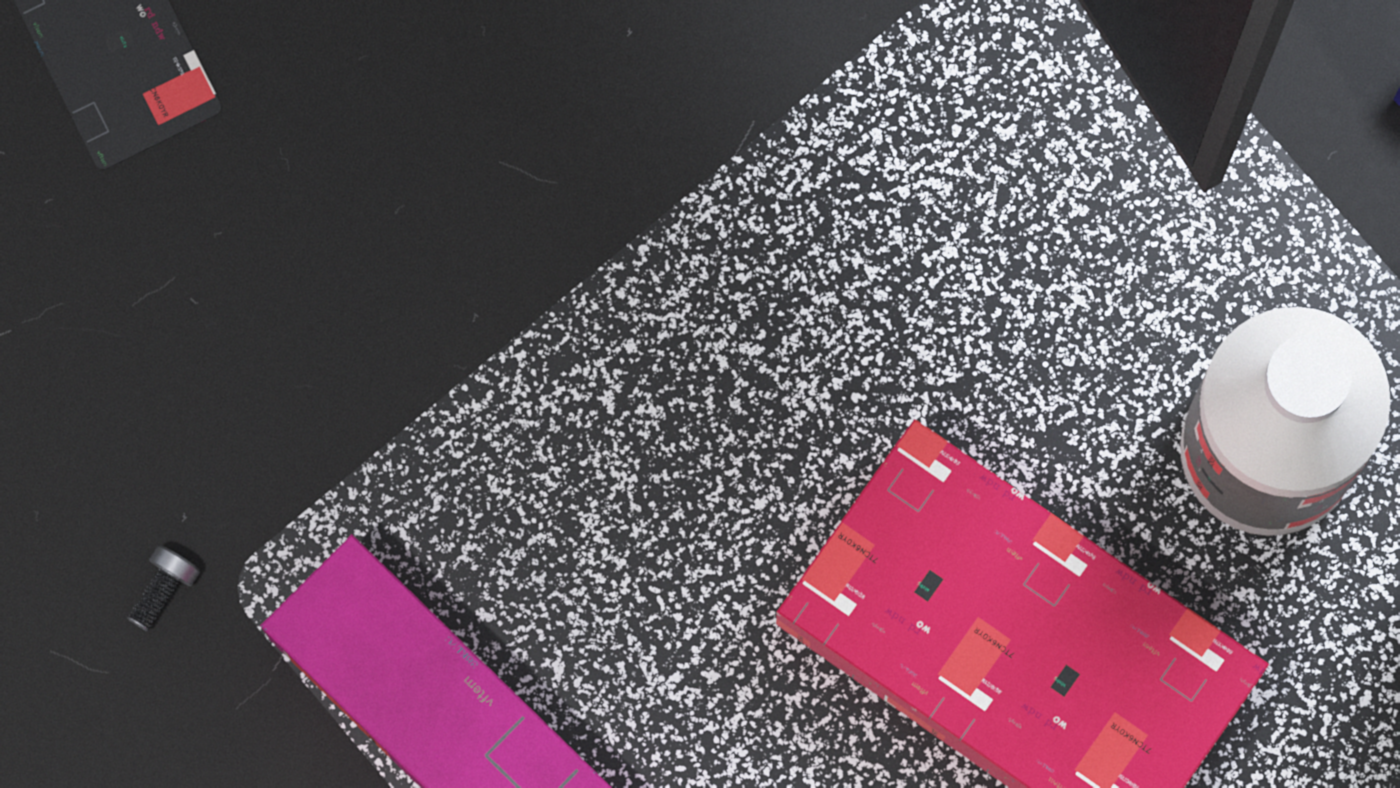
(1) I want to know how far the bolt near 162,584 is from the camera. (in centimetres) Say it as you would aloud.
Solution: Two hundred four centimetres
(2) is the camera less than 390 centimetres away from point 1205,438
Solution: Yes
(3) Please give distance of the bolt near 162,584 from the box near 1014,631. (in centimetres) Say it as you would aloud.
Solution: Thirty-two centimetres
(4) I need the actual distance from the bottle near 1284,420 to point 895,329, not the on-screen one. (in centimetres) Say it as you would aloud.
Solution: Twenty centimetres
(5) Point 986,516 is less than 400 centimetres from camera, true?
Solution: Yes
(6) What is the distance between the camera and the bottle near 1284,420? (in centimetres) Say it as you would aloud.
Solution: One hundred ninety-three centimetres
